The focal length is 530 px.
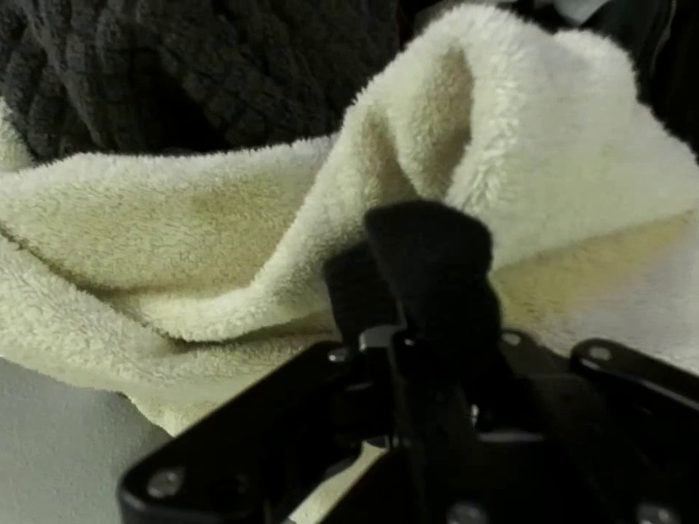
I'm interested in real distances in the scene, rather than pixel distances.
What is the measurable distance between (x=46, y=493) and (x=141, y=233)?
0.466m

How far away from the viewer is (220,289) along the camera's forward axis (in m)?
0.232

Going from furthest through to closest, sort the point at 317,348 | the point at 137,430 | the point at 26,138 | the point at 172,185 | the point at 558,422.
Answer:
the point at 137,430 → the point at 26,138 → the point at 172,185 → the point at 317,348 → the point at 558,422

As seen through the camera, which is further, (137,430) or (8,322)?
(137,430)

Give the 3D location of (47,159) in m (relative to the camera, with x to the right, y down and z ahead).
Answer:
(-0.133, -0.045, 0.231)

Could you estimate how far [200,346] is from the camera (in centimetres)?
23.9

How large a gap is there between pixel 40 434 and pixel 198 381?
17.83 inches

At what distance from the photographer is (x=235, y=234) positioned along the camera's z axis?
0.720 ft

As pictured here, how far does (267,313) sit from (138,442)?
51.4cm

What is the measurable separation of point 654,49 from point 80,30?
1.246 feet

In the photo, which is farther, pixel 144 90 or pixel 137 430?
pixel 137 430

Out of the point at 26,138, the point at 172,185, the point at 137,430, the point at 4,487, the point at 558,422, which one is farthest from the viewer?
the point at 137,430

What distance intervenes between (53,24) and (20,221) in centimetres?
8.0

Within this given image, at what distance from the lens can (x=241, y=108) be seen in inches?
8.78

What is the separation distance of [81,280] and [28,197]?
4.1 cm

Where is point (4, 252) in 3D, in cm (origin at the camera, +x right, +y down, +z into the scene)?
(-14.1, -0.4, 21.5)

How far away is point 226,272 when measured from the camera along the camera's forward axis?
0.751 ft

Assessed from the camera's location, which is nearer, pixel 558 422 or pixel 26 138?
pixel 558 422

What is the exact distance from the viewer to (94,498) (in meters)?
0.566

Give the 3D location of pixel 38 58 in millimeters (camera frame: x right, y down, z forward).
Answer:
(-132, -86, 223)

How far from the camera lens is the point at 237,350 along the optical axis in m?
0.240

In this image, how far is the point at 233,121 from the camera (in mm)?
228

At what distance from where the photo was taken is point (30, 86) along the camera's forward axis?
223mm
